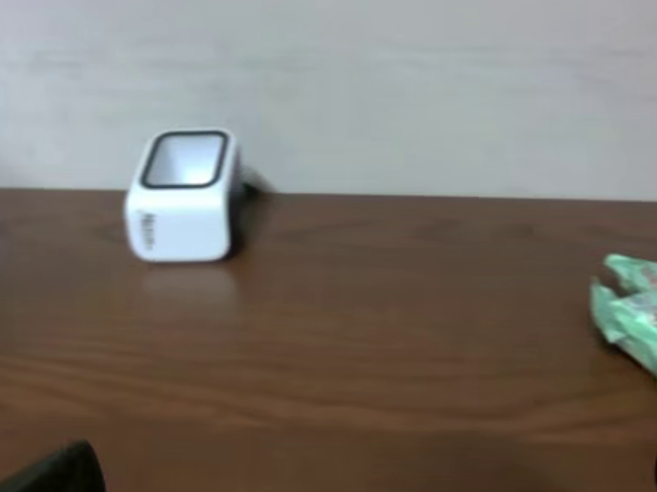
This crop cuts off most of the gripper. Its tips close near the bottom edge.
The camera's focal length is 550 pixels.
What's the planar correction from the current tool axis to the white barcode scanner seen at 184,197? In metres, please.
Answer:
0.154 metres left; 0.059 metres down
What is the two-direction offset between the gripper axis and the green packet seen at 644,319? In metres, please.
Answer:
0.174 metres right; 0.096 metres down
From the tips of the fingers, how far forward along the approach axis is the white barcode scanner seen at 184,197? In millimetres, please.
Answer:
374 millimetres
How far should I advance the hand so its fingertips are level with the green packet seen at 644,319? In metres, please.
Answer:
0.232 metres
